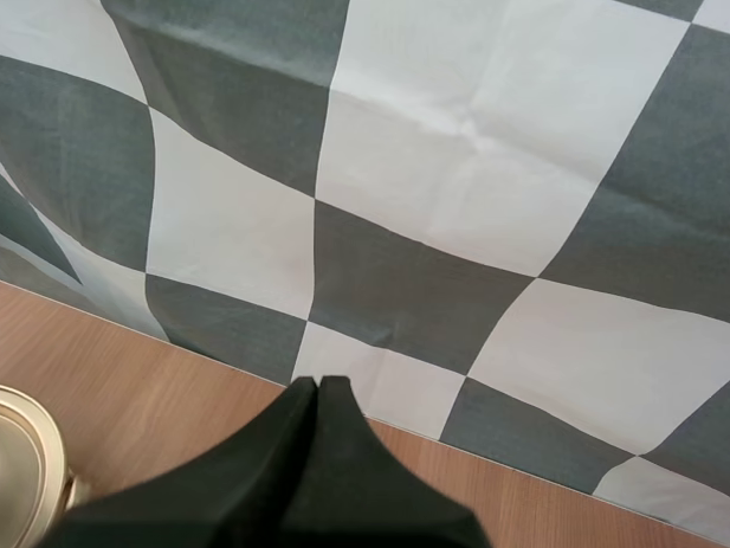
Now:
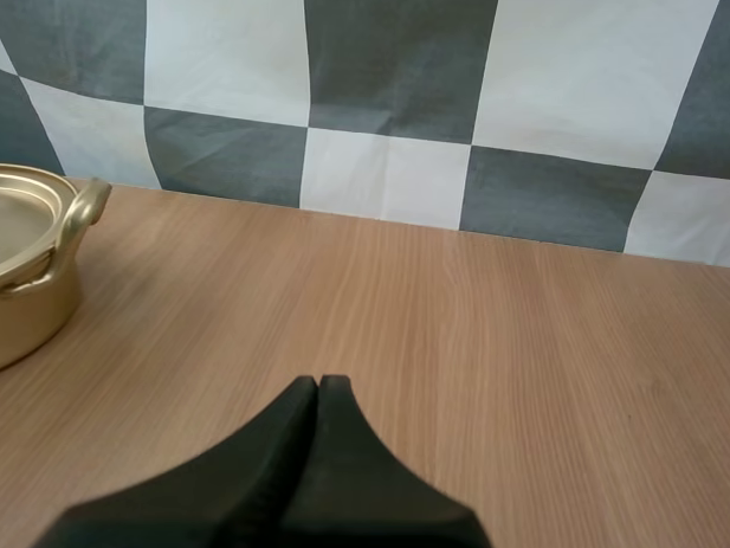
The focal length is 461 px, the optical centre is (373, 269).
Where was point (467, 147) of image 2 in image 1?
[462, 377]
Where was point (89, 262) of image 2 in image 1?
[81, 462]
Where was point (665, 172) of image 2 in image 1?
[649, 461]
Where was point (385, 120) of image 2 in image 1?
[385, 334]
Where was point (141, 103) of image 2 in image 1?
[143, 270]
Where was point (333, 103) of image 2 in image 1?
[335, 308]
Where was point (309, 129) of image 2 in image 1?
[308, 323]
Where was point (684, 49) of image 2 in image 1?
[695, 390]
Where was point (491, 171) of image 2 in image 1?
[481, 400]
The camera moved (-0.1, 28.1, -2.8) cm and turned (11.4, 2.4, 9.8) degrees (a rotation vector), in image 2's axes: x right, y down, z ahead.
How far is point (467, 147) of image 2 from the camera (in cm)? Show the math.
In image 1: (462, 377)
Lens distortion: small
With the camera's turn undone = (462, 377) rotated by (-11.4, -2.4, -9.8) degrees = (474, 461)
Disparity in y = 461 - 147 = 314 px
Pixels from centre = 461 - 269 = 192 px
Depth = (focal length × move down - pixels from centre × move ahead) / disparity = (461 × 28.1 - 192 × (-2.8)) / 314 = (12954.1 - (-537.6)) / 314 = 13491.7 / 314 = 43.0 cm
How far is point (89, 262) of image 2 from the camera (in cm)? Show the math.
In image 1: (81, 462)
Lens distortion: small
With the camera's turn undone = (81, 462) rotated by (-11.4, -2.4, -9.8) degrees = (65, 648)
Disparity in y = 648 - 262 = 386 px
Pixels from centre = 648 - 269 = 379 px
Depth = (focal length × move down - pixels from centre × move ahead) / disparity = (461 × 28.1 - 379 × (-2.8)) / 386 = (12954.1 - (-1061.2)) / 386 = 14015.3 / 386 = 36.3 cm
